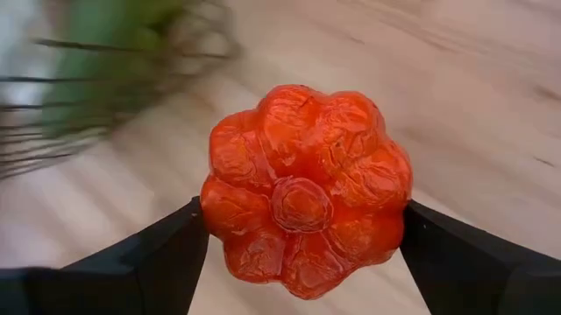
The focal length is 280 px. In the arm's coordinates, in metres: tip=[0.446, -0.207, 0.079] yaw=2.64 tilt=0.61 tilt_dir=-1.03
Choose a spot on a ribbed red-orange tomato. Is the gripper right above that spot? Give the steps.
Ribbed red-orange tomato: at (304, 190)
Where the gripper would land: (306, 207)
Gap right in the image ≈ 0.010 m
Gap up in the image ≈ 0.011 m
Image right, in the arm's axes = (cos(yaw), sin(yaw)) = (cos(2.64), sin(2.64)) = (-0.877, 0.481)
Image up, in the arm's axes = (-sin(yaw), cos(yaw)) = (-0.481, -0.877)
Move = gap right × image right + gap up × image up = 0.010 × (-0.877, 0.481) + 0.011 × (-0.481, -0.877) = (-0.014, -0.005) m
New position = tip + move = (0.446, -0.207) + (-0.014, -0.005) = (0.432, -0.212) m
Distance to move = √((-0.014)² + (-0.005)²) = 0.015 m
Lined up (within 0.02 m)? 0.015 < 0.02, so yes
